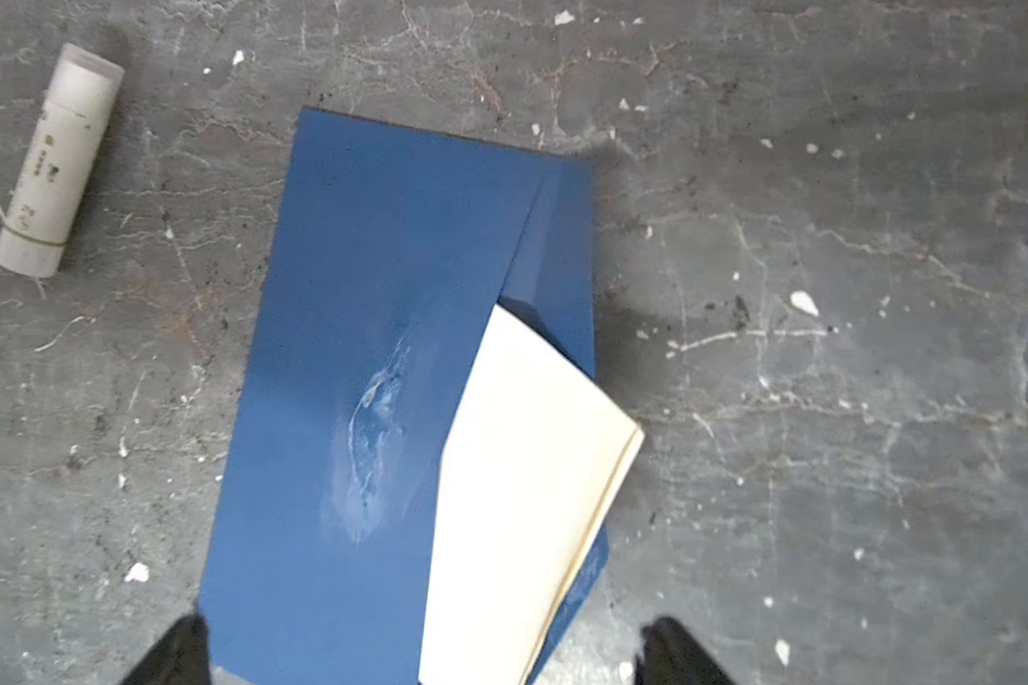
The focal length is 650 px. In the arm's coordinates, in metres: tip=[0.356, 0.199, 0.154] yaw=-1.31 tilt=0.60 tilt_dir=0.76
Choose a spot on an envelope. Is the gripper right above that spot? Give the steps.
Envelope: at (434, 236)
Going straight down, the gripper lands at: (542, 457)
Gap right in the picture ≈ -0.043 m
Gap up in the picture ≈ 0.072 m
Picture right, in the arm's axes = (cos(yaw), sin(yaw)) = (cos(-1.31), sin(-1.31)) = (0.258, -0.966)
Picture up, in the arm's axes = (-sin(yaw), cos(yaw)) = (0.966, 0.258)
Move = gap right · picture right + gap up · picture up = -0.043 · (0.258, -0.966) + 0.072 · (0.966, 0.258) = (0.058, 0.060) m
Target = tip + move = (0.356, 0.199) + (0.058, 0.060) = (0.414, 0.259) m
Length of the move = √(0.058² + 0.060²) = 0.083 m
Lined up (within 0.02 m)? 0.083 ≥ 0.02, so no
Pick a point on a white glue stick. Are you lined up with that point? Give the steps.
White glue stick: at (87, 79)
Going straight down, the gripper lands at: (542, 457)
Gap right in the picture ≈ -0.191 m
Gap up in the picture ≈ 0.140 m
Picture right, in the arm's axes = (cos(yaw), sin(yaw)) = (cos(-1.31), sin(-1.31)) = (0.258, -0.966)
Picture up, in the arm's axes = (-sin(yaw), cos(yaw)) = (0.966, 0.258)
Move = gap right · picture right + gap up · picture up = -0.191 · (0.258, -0.966) + 0.140 · (0.966, 0.258) = (0.086, 0.221) m
Target = tip + move = (0.356, 0.199) + (0.086, 0.221) = (0.442, 0.420) m
Length of the move = √(0.086² + 0.221²) = 0.237 m
Lined up (within 0.02 m)? 0.237 ≥ 0.02, so no
